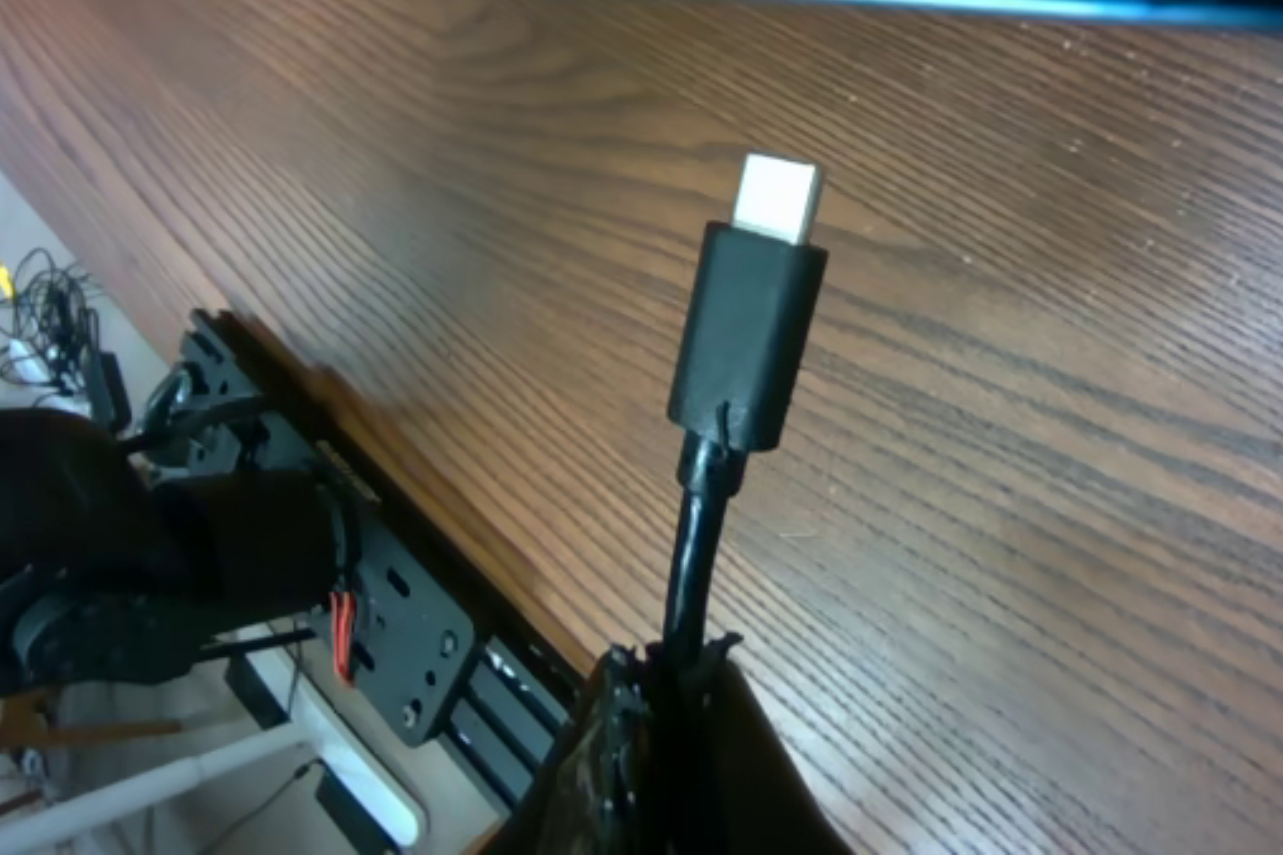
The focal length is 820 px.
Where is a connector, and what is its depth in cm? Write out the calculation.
Location: (757, 284)
Edge pixels: (717, 445), (788, 160)
Apparent size = sqrt((788 - 717)^2 + (445 - 160)^2) = 294 px
True size ≈ 2.9 cm
Distance from the camera = focal length * true size / apparent size = 820 * 2.9 / 294 = 8.1 cm
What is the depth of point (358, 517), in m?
0.343
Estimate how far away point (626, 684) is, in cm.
8.2
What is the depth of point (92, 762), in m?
2.296
